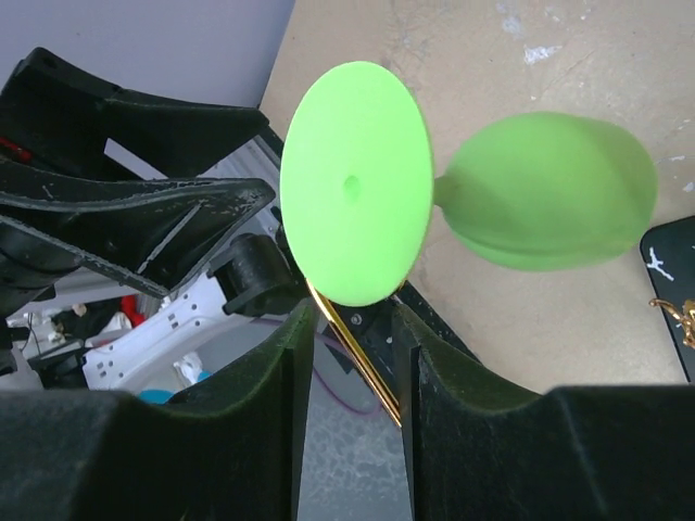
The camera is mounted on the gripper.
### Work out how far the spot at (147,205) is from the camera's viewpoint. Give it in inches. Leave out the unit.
7.8

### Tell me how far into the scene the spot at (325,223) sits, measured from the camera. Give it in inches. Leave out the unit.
7.1

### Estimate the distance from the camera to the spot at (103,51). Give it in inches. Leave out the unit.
19.4

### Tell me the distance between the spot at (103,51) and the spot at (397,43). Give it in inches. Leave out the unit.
13.5

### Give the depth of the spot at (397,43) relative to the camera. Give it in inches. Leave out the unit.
17.4

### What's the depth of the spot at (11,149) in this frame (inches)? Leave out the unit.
7.6

